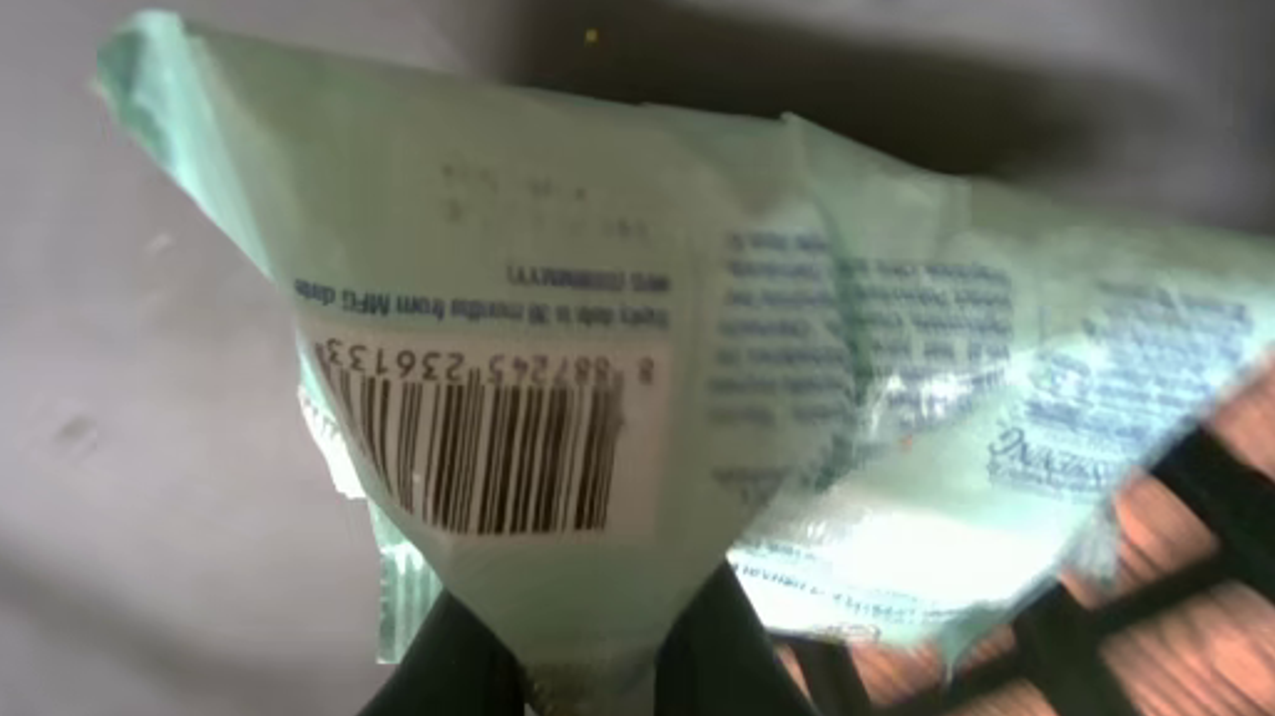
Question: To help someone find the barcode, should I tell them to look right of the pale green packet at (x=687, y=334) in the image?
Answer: No

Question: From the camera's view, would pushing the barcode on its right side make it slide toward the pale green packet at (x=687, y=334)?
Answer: No

